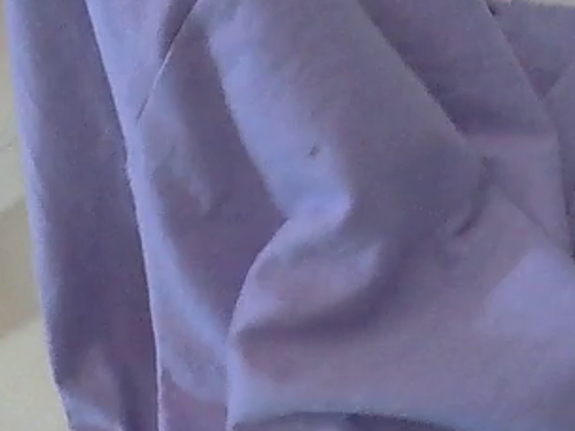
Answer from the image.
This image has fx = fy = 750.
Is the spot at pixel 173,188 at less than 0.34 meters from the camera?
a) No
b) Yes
b
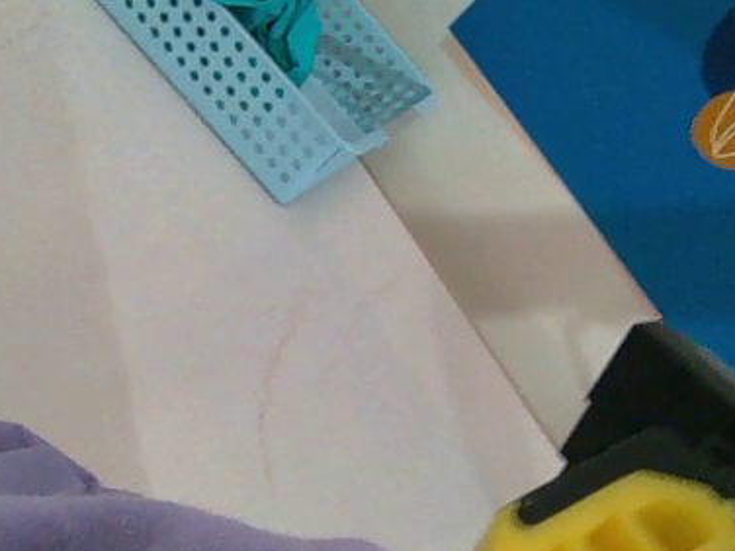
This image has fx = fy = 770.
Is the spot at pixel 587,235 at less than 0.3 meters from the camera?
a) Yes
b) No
b
